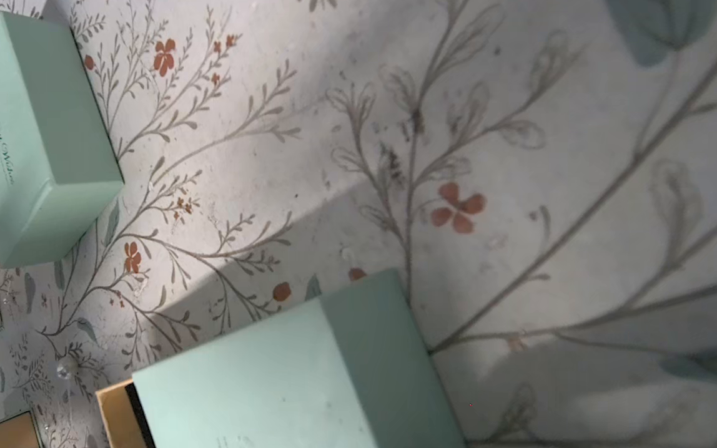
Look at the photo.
The actual distance between point (484, 295) and point (561, 181) is close to 29 millimeters.
In this image, the depth of point (74, 59) is roughly 187 millimeters.
As the crow flies, point (425, 251) to point (681, 9) is 63 millimeters.
The camera's distance to point (561, 181) comes out to 105 millimeters.
From where the picture was taken, point (455, 77) is about 112 millimeters away.
Between point (484, 295) and point (681, 9), the one that lies farther from the camera is point (484, 295).
